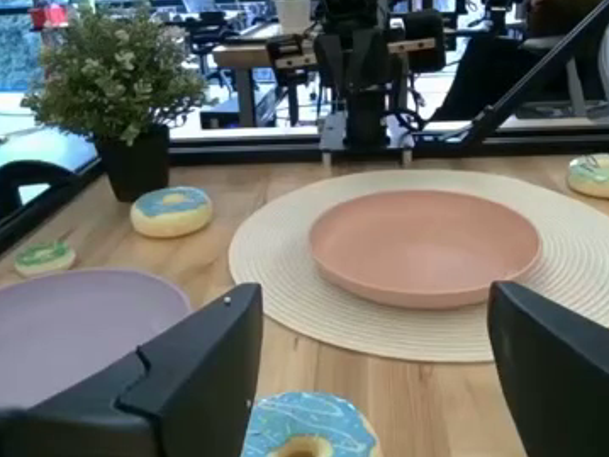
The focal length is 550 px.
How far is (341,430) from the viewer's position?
26.5 cm

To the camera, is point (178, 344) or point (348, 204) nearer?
point (178, 344)

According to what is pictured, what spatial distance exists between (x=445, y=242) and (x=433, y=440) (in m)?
0.217

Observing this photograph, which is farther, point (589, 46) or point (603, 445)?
point (589, 46)

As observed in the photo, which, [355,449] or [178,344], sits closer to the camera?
[178,344]

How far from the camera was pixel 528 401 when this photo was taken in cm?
8.8

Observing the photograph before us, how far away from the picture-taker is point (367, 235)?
0.490m

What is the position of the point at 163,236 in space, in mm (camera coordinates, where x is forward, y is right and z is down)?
(537, -135, 8)

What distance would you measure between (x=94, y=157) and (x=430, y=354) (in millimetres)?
528

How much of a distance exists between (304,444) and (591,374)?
0.217 metres

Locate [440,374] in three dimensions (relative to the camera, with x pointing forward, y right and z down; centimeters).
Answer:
(33.7, 8.4, 9.0)

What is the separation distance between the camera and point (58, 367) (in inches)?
14.18

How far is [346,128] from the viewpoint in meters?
0.710

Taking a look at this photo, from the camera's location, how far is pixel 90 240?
1.785 ft

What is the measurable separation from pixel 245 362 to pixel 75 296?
375mm

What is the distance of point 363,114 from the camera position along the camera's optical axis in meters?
0.691

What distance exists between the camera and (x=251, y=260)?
0.480 m

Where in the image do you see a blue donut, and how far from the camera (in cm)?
(301, 451), 26.7 cm
